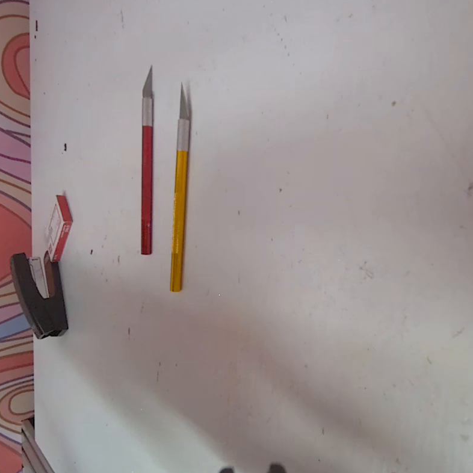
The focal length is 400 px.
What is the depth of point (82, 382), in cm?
45.9
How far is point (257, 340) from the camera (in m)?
0.240
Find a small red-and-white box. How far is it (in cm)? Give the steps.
Location: (61, 215)
Edges: (50, 258), (66, 199)
Span in pixels = √((66 - 50)² + (258 - 199)²) = 61 px
True span ≈ 7.3 cm
Distance from the camera = focal length · true span / span in pixels = 400 · 7.3 / 61 = 47.9 cm
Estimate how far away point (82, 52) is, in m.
0.432
